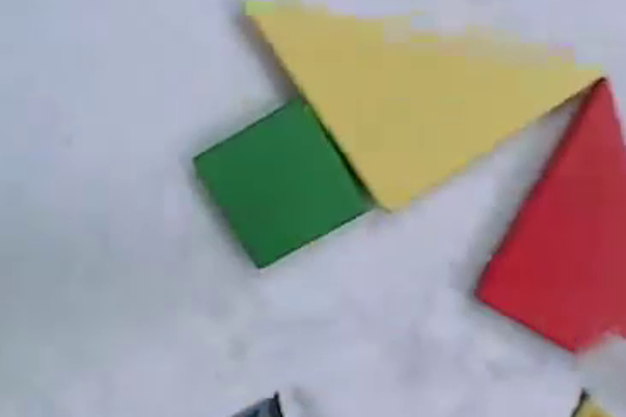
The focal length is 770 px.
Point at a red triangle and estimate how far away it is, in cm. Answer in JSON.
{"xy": [577, 245], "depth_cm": 20.7}
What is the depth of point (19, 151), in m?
0.216
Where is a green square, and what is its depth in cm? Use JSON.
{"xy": [281, 182], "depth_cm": 20.6}
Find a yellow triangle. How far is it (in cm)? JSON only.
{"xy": [414, 103], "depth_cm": 20.2}
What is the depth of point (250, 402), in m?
0.228
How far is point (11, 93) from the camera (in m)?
0.213
